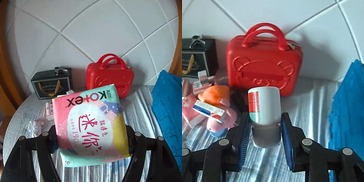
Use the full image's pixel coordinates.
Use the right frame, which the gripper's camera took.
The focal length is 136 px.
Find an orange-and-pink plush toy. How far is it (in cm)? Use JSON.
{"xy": [217, 97], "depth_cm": 47.2}
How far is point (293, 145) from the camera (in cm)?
7.6
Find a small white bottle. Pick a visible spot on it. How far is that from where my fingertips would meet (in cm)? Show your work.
Where the fingertips would meet: pixel (267, 117), depth ~ 12.9 cm
Small white bottle: pixel (265, 106), depth ~ 11.2 cm
Ahead = object depth - fingertip depth = 11.2 - 12.9 = -1.7 cm
Right of the fingertips ~ -0.2 cm
Down from the fingertips ~ -1.5 cm
Straight-line distance = sqrt(ahead**2 + right**2 + down**2) = sqrt((-1.7)**2 + (-0.2)**2 + (-1.5)**2) = 2.3 cm
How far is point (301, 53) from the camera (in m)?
0.48
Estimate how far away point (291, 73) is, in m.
0.50
